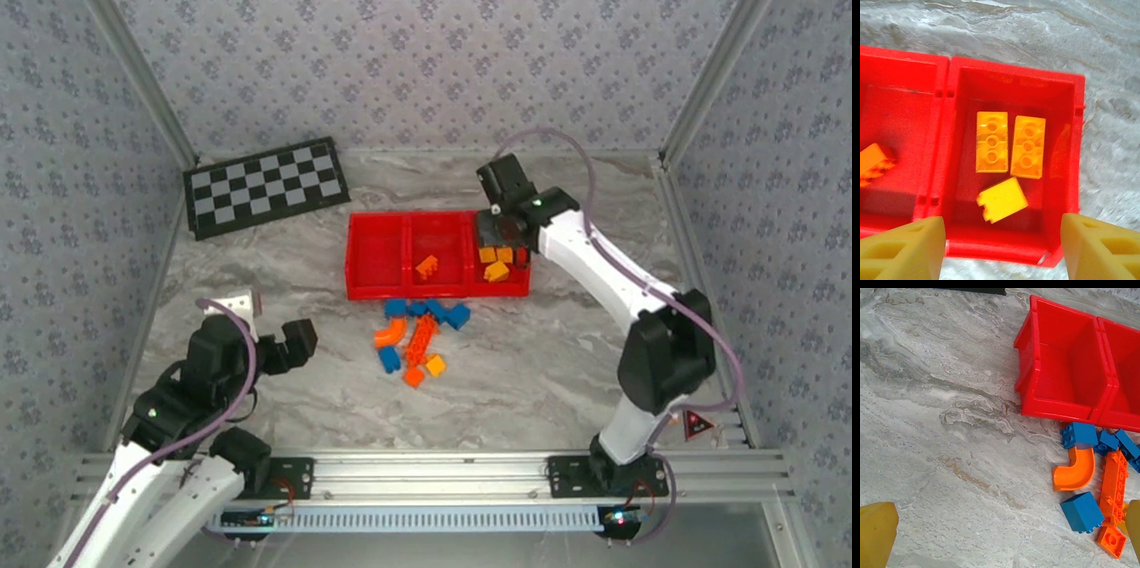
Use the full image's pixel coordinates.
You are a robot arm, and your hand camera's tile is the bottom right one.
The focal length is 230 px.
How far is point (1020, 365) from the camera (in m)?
0.38
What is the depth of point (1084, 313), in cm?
37.0
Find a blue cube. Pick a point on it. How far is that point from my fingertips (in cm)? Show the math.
Where the fingertips would meet: pixel (1010, 514), depth ≈ 9.3 cm
Blue cube: pixel (1083, 511), depth ≈ 28.2 cm
Forward = object depth − fingertip depth = 28.2 − 9.3 = 18.9 cm
Right of the fingertips ≈ 9.3 cm
Down from the fingertips ≈ 6.7 cm
Straight-line distance = √(forward² + right² + down²) = √(18.9² + 9.3² + 6.7²) = 22.1 cm
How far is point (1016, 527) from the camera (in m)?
0.28
